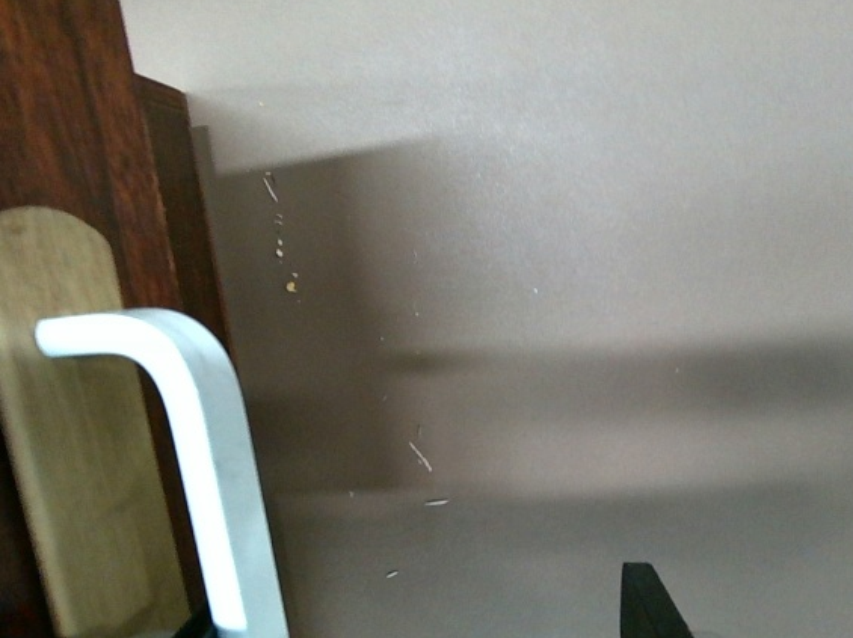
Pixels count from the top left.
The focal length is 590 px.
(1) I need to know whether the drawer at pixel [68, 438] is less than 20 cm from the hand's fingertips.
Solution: yep
